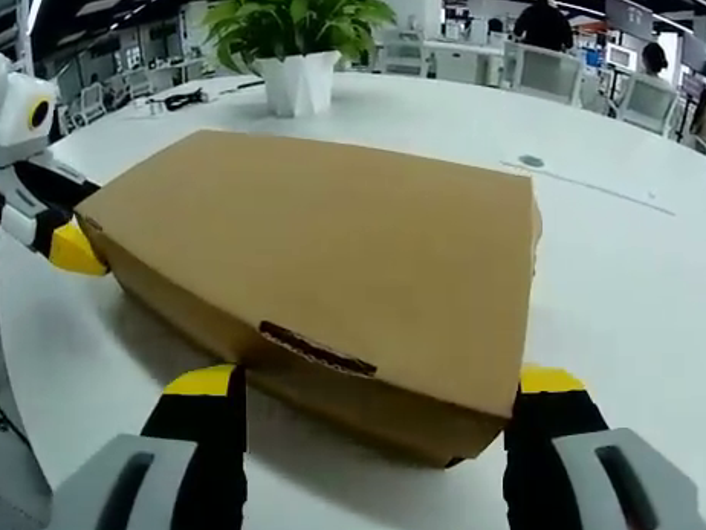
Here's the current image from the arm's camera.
> Which is nearest the camera out of the box at pixel [326, 271] and the potted plant at pixel [294, 34]?
[A] the box [B] the potted plant
A
> Which of point [292, 411] and point [171, 118] is the camera farther from?
[A] point [171, 118] [B] point [292, 411]
A
> Find which of point [612, 25] and point [155, 16] lies farther from the camera.
[A] point [612, 25] [B] point [155, 16]
B
> If I'm looking through this camera, how far away is point [521, 324]?
[A] 9 cm [B] 19 cm
A
> How far is point [271, 471] from me, looking through this camera?
[A] 21 cm [B] 14 cm
B
